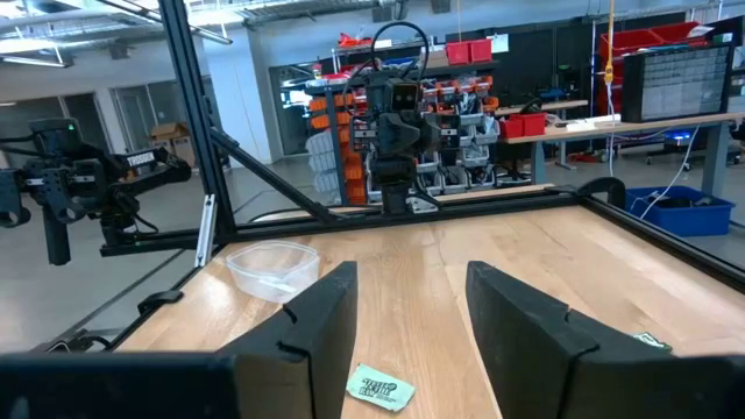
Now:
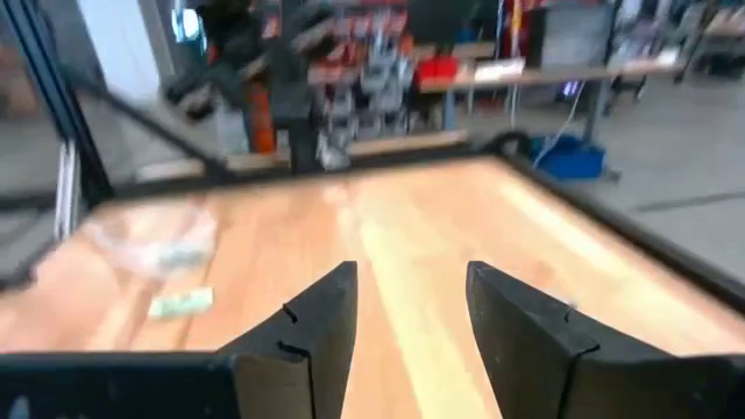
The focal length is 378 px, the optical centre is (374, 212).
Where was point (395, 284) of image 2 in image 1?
hidden
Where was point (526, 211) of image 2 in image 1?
[617, 255]
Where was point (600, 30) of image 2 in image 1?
[712, 73]
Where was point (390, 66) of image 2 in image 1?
[476, 125]
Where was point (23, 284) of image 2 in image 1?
[173, 302]
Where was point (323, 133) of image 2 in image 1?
[412, 184]
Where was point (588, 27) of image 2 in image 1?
[697, 70]
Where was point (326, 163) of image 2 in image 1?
[414, 211]
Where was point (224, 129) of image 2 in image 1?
[321, 187]
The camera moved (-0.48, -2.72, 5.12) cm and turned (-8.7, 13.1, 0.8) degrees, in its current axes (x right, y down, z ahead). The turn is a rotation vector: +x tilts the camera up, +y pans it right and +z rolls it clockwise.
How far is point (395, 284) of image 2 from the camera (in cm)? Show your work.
Same point in image 1: hidden, so can't triangulate
Estimated depth: about 39.9 cm
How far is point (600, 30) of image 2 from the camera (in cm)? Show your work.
Same point in image 1: (712, 73)
Lens distortion: small
Without the rotation = (712, 73) rotated by (8.7, -13.1, -0.8) degrees = (594, 28)
Parallax in x = 594 - 600 = -6 px, too small to triangulate
Estimated depth: about 200.8 cm
